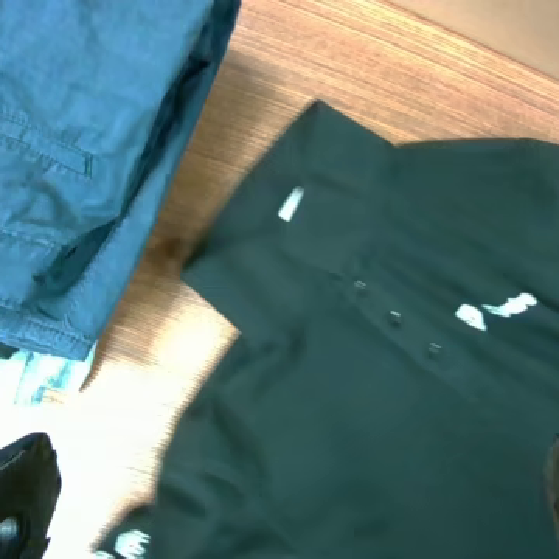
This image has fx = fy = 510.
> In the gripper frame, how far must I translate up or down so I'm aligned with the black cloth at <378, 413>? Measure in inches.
down by 7.1 inches
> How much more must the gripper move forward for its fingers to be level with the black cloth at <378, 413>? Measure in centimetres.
about 22.1 centimetres
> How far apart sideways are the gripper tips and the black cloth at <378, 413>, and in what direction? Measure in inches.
right by 2.1 inches
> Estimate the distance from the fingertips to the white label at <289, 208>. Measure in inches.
about 11.5 inches
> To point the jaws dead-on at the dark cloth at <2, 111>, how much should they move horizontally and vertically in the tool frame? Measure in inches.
left by 6.7 inches, then up by 1.3 inches
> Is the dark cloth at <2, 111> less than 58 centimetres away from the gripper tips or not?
yes
